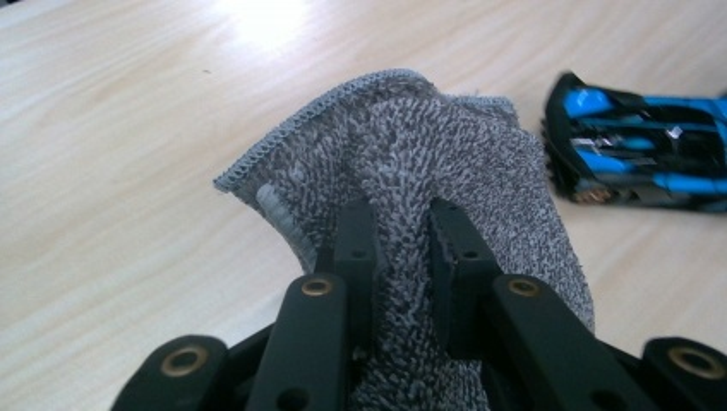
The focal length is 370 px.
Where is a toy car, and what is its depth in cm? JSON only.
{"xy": [635, 146], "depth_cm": 19.7}
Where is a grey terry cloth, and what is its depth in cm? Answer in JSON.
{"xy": [390, 142], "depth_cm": 11.0}
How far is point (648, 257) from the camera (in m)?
0.202
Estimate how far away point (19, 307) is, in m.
0.181
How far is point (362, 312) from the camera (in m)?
0.077
